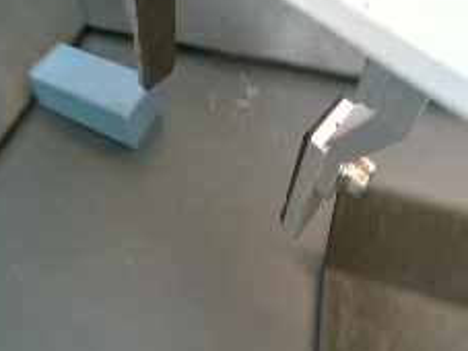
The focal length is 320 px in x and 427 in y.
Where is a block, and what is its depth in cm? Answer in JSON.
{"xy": [108, 98], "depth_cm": 24.5}
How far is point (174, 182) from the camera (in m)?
0.236
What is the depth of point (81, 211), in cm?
22.6
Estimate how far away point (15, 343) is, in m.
0.182
